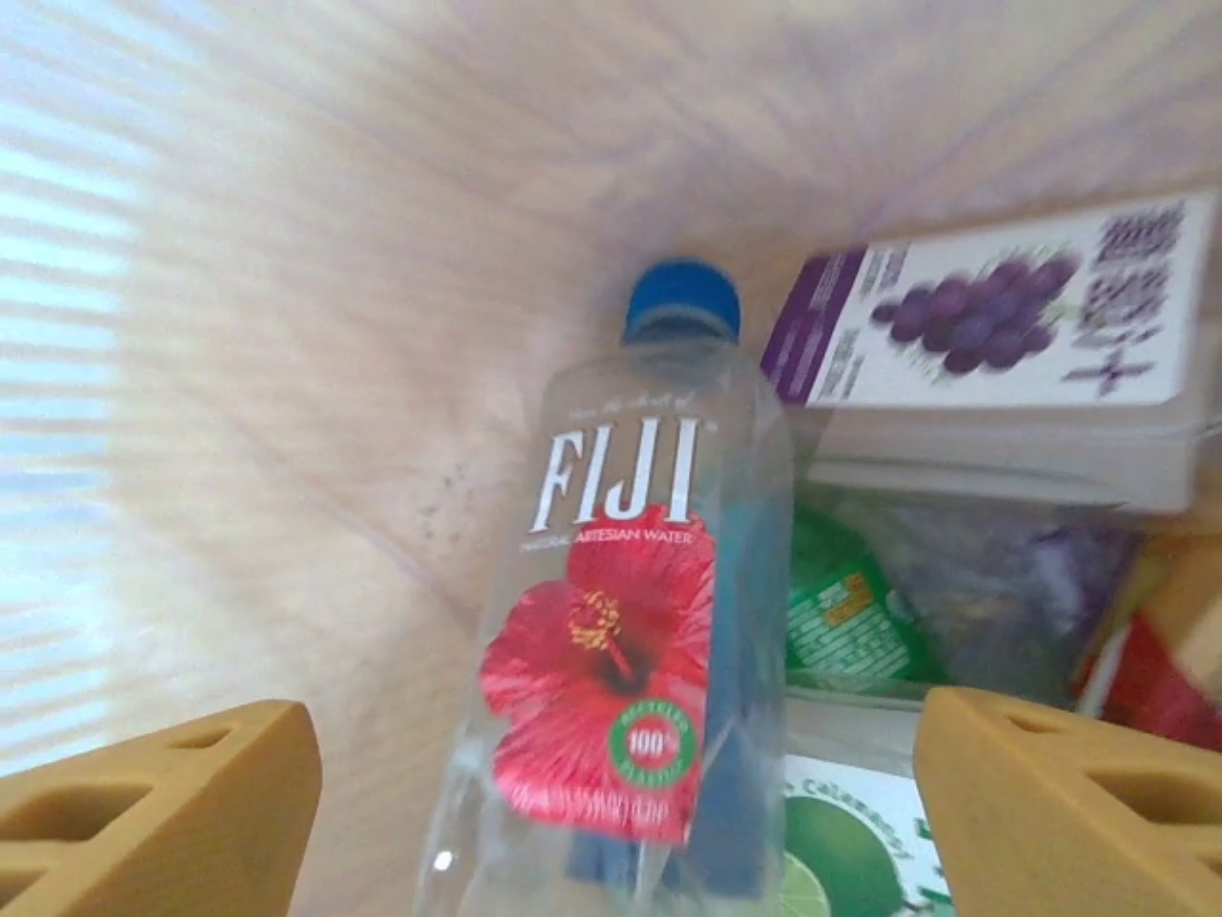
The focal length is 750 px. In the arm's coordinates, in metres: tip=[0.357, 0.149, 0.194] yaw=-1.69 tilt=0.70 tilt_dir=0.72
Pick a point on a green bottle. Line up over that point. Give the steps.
Green bottle: at (854, 639)
Spot straight below the gripper: (696, 674)
Offset right in the picture ≈ 0.000 m
Offset up in the picture ≈ -0.016 m (measured parallel to the ground, though from here the point appears above the landing spot)
Picture right, in the arm's axes = (cos(yaw), sin(yaw)) = (cos(-1.69), sin(-1.69)) = (-0.119, -0.993)
Picture up, in the arm's axes = (-sin(yaw), cos(yaw)) = (0.993, -0.119)
Move = offset right × picture right + offset up × picture up = 0.000 × (-0.119, -0.993) + (-0.016) × (0.993, -0.119) = (-0.016, 0.002) m
Goal = tip + move = (0.357, 0.149) + (-0.016, 0.002) = (0.341, 0.151) m
Distance to move = √((-0.016)² + 0.002²) = 0.016 m
Lined up already (within 0.02 m)? 0.016 < 0.02, so yes
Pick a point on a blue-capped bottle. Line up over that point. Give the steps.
Blue-capped bottle: at (613, 788)
Spot straight below the gripper: (696, 674)
Offset right in the picture ≈ -0.007 m
Offset up in the picture ≈ -0.016 m
Picture right, in the arm's axes = (cos(yaw), sin(yaw)) = (cos(-1.69), sin(-1.69)) = (-0.119, -0.993)
Picture up, in the arm's axes = (-sin(yaw), cos(yaw)) = (0.993, -0.119)
Move = offset right × picture right + offset up × picture up = -0.007 × (-0.119, -0.993) + (-0.016) × (0.993, -0.119) = (-0.015, 0.009) m
Goal = tip + move = (0.357, 0.149) + (-0.015, 0.009) = (0.342, 0.158) m
Distance to move = √((-0.015)² + 0.009²) = 0.017 m
Lined up already (within 0.02 m)? 0.017 < 0.02, so yes
